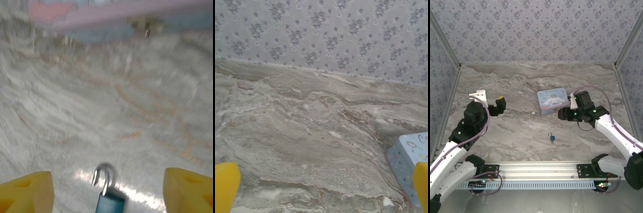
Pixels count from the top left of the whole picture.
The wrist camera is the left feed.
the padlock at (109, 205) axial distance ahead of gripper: 8.5 centimeters.
